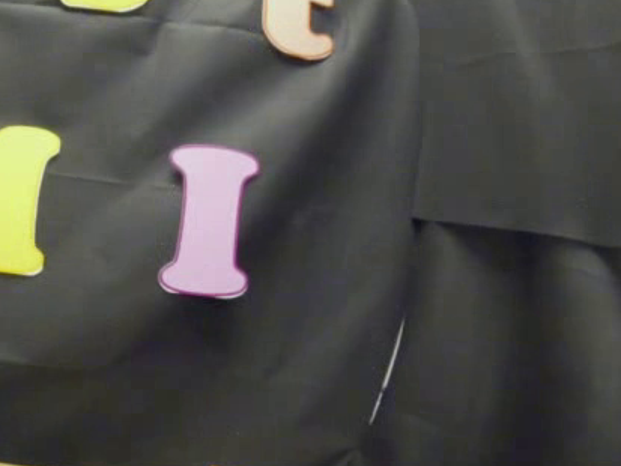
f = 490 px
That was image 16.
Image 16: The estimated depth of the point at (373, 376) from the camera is 1017 millimetres.
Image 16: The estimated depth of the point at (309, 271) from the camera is 952 millimetres.
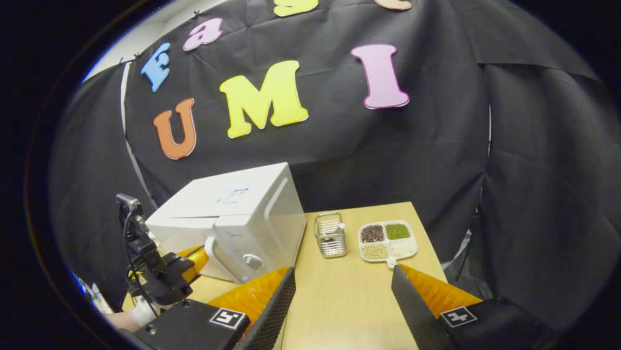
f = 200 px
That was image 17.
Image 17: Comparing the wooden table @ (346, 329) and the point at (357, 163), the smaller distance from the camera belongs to the wooden table @ (346, 329).
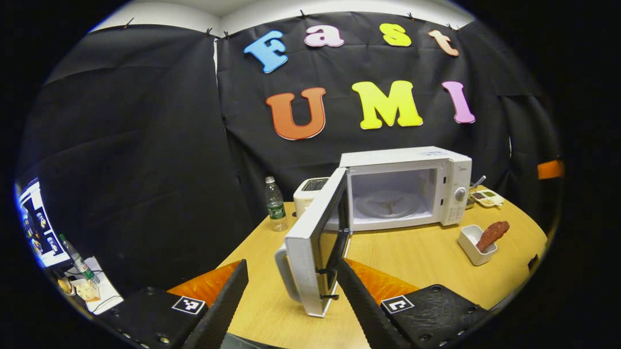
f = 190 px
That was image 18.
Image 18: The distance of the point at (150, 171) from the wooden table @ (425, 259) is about 1015 millimetres.
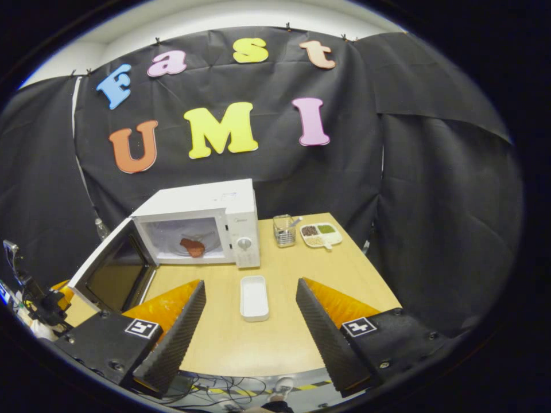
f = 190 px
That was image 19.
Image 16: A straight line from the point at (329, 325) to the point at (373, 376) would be 179 millimetres long.
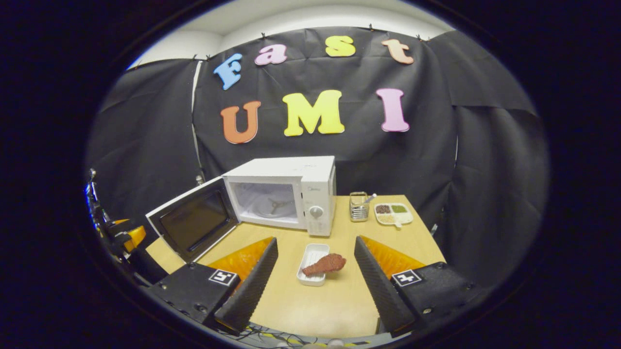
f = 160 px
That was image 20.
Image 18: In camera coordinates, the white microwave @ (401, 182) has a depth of 643 millimetres.
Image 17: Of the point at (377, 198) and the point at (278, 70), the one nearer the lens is the point at (278, 70).
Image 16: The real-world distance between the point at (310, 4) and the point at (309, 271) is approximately 656 millimetres.
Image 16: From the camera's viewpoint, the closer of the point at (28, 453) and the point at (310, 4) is the point at (28, 453).
